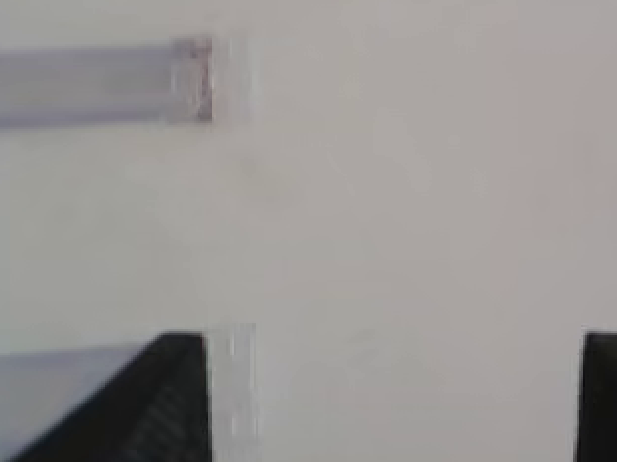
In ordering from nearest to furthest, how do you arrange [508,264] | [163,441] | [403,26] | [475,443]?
1. [163,441]
2. [475,443]
3. [508,264]
4. [403,26]

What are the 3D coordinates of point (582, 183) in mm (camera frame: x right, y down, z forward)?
(105, -18, 364)

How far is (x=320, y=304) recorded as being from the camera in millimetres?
346

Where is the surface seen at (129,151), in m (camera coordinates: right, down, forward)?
(-0.068, -0.031, 0.378)

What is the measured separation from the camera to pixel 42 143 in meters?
0.381

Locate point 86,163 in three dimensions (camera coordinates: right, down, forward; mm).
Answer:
(-84, -26, 376)

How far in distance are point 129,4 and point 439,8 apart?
0.129m

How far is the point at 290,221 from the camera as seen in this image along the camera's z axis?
362 mm

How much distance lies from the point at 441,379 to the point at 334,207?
7.7 centimetres

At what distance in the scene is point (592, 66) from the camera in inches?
15.28

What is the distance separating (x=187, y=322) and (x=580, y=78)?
184 mm

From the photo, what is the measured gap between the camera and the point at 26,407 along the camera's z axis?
1.095 feet

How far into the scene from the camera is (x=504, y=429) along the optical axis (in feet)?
1.058

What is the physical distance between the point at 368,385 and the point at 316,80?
12.9 cm

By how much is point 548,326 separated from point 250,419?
0.108 metres

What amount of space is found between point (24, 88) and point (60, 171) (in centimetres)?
4.1

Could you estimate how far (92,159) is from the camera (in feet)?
1.237

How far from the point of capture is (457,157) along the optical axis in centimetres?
37.1

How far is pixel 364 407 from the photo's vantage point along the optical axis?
328 mm

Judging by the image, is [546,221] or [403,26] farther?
[403,26]

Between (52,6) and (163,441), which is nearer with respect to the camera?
(163,441)

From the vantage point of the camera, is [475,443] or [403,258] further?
[403,258]

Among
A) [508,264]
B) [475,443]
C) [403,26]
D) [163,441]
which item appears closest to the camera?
[163,441]
